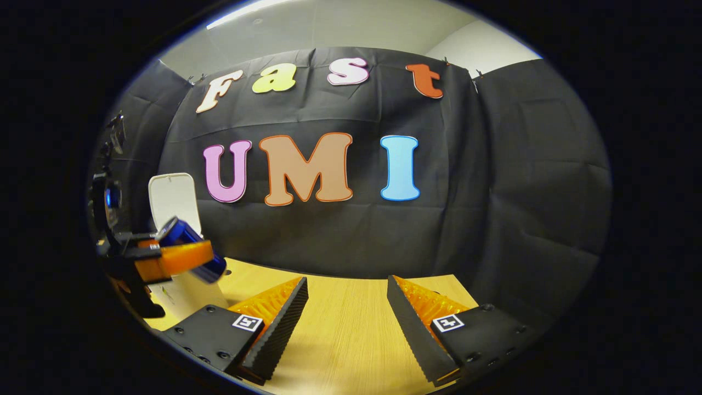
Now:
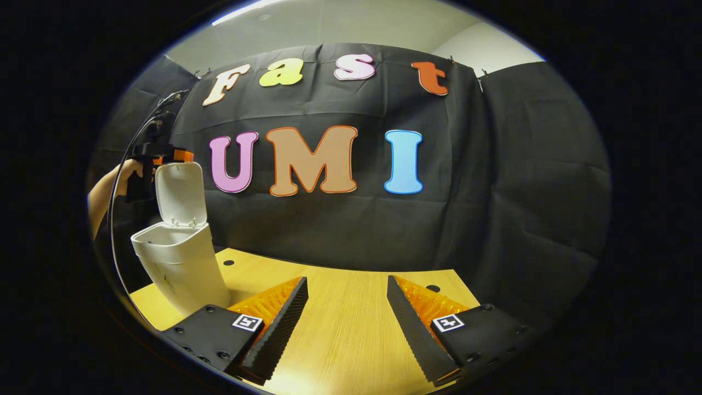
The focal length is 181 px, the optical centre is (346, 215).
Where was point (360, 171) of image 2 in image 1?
[355, 179]
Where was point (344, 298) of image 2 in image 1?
[344, 307]
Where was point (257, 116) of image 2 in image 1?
[250, 124]
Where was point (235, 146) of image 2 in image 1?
[229, 155]
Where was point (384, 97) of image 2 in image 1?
[378, 102]
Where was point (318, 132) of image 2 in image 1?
[312, 139]
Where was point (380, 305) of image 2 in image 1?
[379, 311]
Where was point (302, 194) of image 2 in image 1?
[297, 203]
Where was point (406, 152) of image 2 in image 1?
[402, 157]
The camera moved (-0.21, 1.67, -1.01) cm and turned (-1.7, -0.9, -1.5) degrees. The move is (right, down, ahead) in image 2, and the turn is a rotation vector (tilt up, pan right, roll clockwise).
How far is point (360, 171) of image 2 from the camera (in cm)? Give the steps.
Match in image 1: (355, 179)
Lens distortion: small
Corrected for the turn = (355, 179) rotated by (1.7, 0.9, 1.5) degrees = (359, 174)
Parallax in y = 174 − 171 = 3 px, too small to triangulate
Estimated depth ≈ 68.2 cm
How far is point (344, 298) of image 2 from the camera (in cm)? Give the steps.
Match in image 1: (344, 307)
Lens distortion: too large to triangulate
Estimated depth ≈ 52.1 cm
